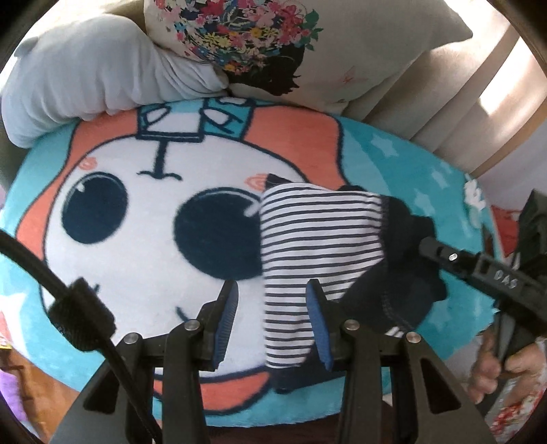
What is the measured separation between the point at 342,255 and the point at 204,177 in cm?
15.3

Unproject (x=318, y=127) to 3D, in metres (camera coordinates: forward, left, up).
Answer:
(0.269, -0.065, 0.144)

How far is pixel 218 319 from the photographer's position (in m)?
0.08

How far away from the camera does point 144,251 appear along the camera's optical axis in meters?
0.17

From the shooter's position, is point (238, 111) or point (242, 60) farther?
point (238, 111)

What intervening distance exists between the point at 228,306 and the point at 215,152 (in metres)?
0.18

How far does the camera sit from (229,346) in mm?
150

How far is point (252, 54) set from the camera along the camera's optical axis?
0.17 meters

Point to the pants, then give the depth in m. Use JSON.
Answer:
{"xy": [318, 236], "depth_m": 0.147}

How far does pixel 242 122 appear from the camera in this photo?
24.3cm

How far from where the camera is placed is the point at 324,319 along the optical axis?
0.264 feet

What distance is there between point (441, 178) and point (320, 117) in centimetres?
28.5

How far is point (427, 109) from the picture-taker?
9.92 inches

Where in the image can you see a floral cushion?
(308,44)

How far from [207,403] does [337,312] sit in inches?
5.69

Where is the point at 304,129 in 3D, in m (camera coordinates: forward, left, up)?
(0.261, -0.043, 0.134)

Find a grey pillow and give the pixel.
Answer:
[85, 75]

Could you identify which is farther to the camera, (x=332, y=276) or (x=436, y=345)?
(x=436, y=345)

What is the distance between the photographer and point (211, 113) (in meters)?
0.24
